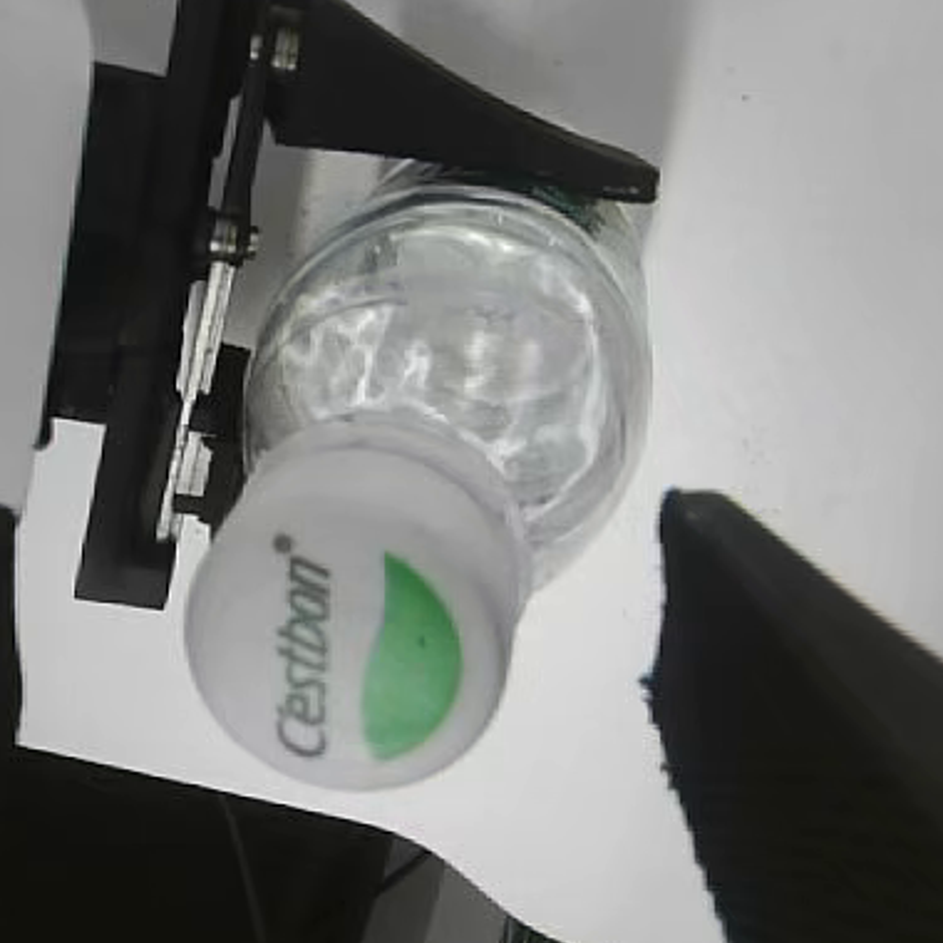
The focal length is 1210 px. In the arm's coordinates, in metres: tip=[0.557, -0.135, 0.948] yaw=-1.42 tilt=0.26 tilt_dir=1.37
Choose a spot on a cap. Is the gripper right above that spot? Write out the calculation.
Cap: at (351, 629)
Where the gripper would land: (338, 594)
Gap right in the picture ~ 0.003 m
Gap up in the picture ~ 0.003 m
Picture right, in the arm's axes = (cos(yaw), sin(yaw)) = (cos(-1.42), sin(-1.42)) = (0.150, -0.989)
Picture up, in the arm's axes = (-sin(yaw), cos(yaw)) = (0.989, 0.150)
Move = gap right * picture right + gap up * picture up = 0.003 * (0.150, -0.989) + 0.003 * (0.989, 0.150) = (0.003, -0.003) m
Goal = tip + move = (0.557, -0.135) + (0.003, -0.003) = (0.560, -0.138) m
Distance to move = sqrt(0.003**2 + (-0.003)**2) = 0.004 m
Lined up (within 0.02 m)? 0.004 < 0.02, so yes
